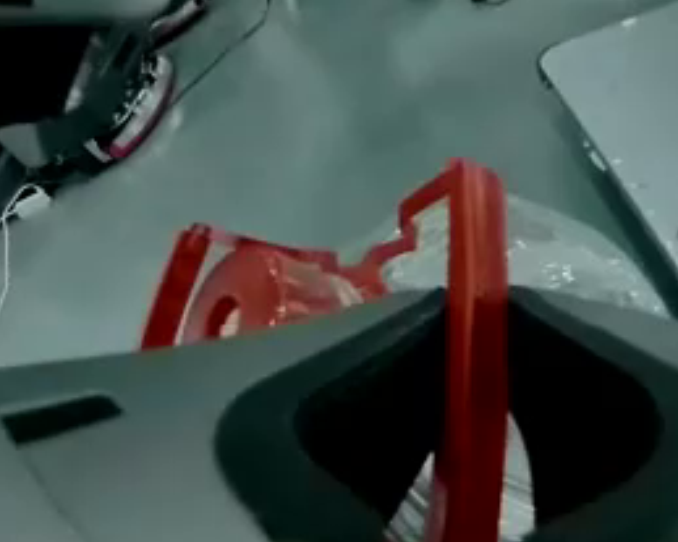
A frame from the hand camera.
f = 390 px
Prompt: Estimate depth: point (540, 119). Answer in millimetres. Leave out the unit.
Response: 752

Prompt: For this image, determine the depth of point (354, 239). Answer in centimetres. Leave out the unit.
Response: 88

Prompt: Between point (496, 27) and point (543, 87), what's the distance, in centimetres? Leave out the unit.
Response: 30

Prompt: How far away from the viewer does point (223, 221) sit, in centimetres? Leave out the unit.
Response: 108

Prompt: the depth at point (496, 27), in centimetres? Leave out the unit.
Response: 90

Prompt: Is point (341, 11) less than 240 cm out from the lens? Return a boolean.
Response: True

